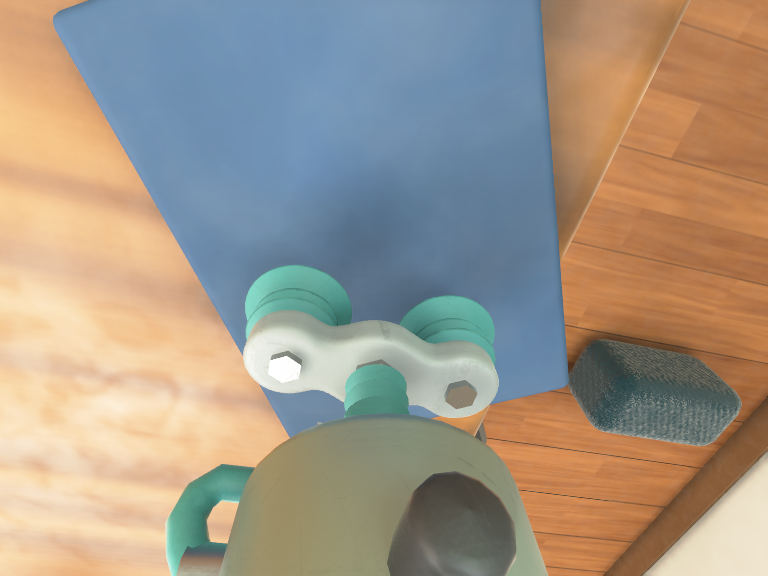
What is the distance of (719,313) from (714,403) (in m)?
0.279

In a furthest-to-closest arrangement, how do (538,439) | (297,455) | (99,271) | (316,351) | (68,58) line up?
1. (538,439)
2. (99,271)
3. (68,58)
4. (316,351)
5. (297,455)

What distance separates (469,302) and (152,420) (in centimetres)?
16.8

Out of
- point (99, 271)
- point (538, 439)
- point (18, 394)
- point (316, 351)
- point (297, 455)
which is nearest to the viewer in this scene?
point (297, 455)

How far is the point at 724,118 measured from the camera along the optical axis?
915mm

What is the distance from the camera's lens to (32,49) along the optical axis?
125 mm

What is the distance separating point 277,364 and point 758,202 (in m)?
1.332

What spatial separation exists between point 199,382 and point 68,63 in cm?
13.0

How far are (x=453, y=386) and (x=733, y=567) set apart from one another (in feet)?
6.290

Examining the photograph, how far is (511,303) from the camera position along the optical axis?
0.522 feet

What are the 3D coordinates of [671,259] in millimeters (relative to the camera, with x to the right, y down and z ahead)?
(752, -75, 1084)

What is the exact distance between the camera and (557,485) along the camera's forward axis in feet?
5.027

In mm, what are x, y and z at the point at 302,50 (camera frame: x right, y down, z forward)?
(-23, -66, 115)

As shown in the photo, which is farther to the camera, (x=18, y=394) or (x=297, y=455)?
(x=18, y=394)

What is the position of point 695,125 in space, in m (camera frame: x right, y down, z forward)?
(0.691, -0.361, 0.920)

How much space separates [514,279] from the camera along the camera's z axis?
0.505 feet

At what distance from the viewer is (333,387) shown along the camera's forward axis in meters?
0.113

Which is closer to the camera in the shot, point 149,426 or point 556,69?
point 556,69

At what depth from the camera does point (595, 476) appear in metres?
1.516

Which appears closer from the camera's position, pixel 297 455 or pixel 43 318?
pixel 297 455

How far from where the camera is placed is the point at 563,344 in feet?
0.560

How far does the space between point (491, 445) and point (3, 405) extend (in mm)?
1416

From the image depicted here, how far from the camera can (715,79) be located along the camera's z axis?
2.872 ft
